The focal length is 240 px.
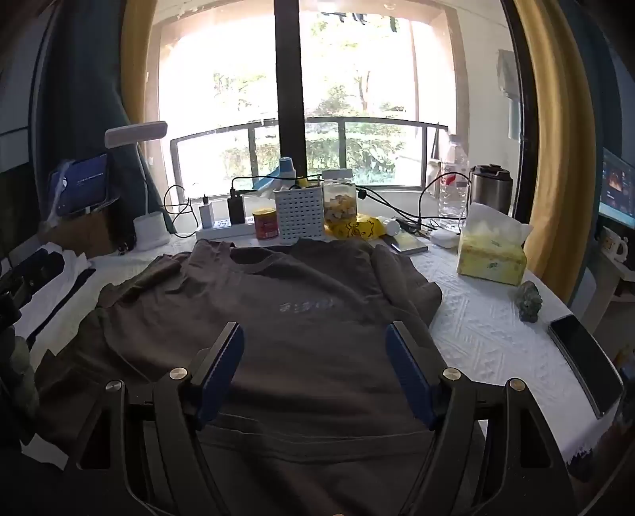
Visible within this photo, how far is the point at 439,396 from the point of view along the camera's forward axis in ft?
0.207

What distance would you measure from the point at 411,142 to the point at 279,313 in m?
2.146

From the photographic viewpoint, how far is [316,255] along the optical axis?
440 mm

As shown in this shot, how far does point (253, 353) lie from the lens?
248 mm

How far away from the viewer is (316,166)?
198.8 centimetres

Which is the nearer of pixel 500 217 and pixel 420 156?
pixel 500 217

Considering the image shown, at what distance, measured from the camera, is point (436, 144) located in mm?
1926

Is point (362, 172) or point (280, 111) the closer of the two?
point (280, 111)

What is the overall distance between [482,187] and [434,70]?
220.3cm

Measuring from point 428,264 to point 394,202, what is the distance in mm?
1684

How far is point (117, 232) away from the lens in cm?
54.0

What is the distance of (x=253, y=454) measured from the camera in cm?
14.0

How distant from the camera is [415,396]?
0.072m

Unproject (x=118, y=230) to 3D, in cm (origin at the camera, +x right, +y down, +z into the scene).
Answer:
(-57.4, -8.5, 54.3)

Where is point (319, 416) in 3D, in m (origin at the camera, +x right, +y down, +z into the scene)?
(0.004, 0.131, 0.175)

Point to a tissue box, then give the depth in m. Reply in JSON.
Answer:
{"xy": [489, 255], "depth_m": 0.301}

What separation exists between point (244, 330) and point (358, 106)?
2.190 metres
